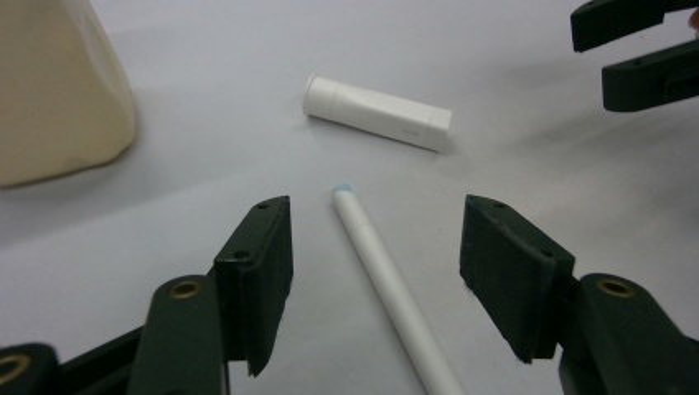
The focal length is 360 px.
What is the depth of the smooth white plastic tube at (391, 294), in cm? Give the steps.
Actual size: about 1.2 cm
Opposite edges: (381, 300), (406, 286)
Size in pixels = sqrt((406 - 381)^2 + (300 - 286)^2) = 29 px
Distance = focal length * actual size / size in pixels = 360 * 1.2 / 29 = 14.9 cm
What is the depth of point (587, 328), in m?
0.062
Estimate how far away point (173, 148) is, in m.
0.214
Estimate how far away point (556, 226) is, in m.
0.192
